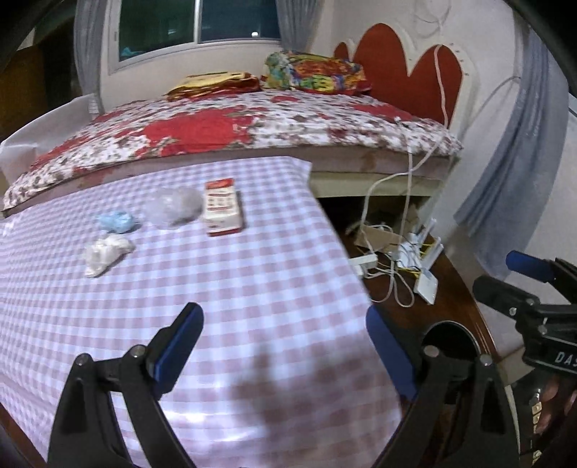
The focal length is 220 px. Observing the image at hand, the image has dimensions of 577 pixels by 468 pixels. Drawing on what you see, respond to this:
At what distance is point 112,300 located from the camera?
22.8cm

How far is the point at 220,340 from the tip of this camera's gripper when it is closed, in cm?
12.1

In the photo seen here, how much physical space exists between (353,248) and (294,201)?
60.3 cm

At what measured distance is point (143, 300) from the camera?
0.767ft

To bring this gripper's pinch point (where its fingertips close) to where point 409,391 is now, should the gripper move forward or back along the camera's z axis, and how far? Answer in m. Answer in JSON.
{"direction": "back", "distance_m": 0.073}

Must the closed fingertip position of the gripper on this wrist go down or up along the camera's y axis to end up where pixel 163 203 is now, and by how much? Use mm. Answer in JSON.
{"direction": "up", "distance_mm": 97}

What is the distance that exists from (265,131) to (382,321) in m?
0.533

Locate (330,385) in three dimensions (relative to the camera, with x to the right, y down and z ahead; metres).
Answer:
(0.046, 0.135, 0.177)

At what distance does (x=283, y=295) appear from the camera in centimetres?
25.0

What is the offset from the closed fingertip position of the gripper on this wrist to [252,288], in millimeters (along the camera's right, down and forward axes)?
(-35, 18, 125)

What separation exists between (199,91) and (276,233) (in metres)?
1.033

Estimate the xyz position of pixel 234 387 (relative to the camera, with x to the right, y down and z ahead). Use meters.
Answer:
(-0.045, 0.136, 0.174)

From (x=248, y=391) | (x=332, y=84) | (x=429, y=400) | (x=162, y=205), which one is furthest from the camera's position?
(x=332, y=84)

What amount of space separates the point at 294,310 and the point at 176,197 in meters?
0.238

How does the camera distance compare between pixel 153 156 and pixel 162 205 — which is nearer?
pixel 162 205

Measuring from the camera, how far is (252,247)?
11.88 inches

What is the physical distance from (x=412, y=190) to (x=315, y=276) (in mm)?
738

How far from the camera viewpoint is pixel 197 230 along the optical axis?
12.75 inches

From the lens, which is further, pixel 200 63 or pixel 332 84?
pixel 200 63

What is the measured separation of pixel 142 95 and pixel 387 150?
208.7 cm

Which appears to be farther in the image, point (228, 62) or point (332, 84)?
point (228, 62)

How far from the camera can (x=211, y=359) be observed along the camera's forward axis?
0.193 meters

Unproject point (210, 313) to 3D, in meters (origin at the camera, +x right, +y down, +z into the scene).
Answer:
(-0.081, 0.078, 0.231)

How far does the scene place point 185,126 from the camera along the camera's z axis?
0.487 m

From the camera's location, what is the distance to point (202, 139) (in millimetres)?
481

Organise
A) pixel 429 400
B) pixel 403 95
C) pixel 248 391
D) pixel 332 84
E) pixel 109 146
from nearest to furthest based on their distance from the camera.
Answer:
pixel 429 400 → pixel 248 391 → pixel 109 146 → pixel 403 95 → pixel 332 84

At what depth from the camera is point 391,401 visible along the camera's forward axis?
16.0cm
